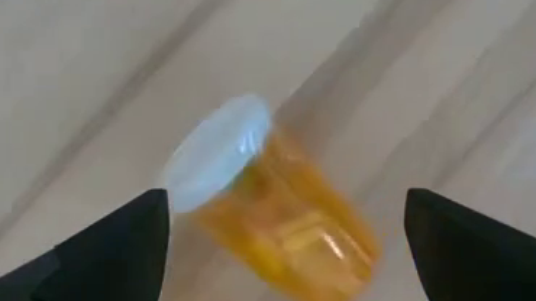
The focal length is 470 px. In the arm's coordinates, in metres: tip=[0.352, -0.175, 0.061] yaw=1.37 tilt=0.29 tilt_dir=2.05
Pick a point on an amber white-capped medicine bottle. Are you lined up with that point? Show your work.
Amber white-capped medicine bottle: pixel (245, 183)
Where the gripper would land: (261, 181)
Error right in the image ≈ -0.005 m
Error up in the image ≈ 0.000 m
Image right, in the arm's axes = (cos(yaw), sin(yaw)) = (cos(1.37), sin(1.37)) = (0.199, 0.980)
Image up, in the arm's axes = (-sin(yaw), cos(yaw)) = (-0.980, 0.199)
Move = error right × image right + error up × image up = -0.005 × (0.199, 0.980) + 0.000 × (-0.980, 0.199) = (-0.001, -0.005) m
Goal = tip + move = (0.352, -0.175) + (-0.001, -0.005) = (0.351, -0.180) m
Distance to move = √((-0.001)² + (-0.005)²) = 0.005 m
Lined up (within 0.02 m)? 0.005 < 0.02, so yes
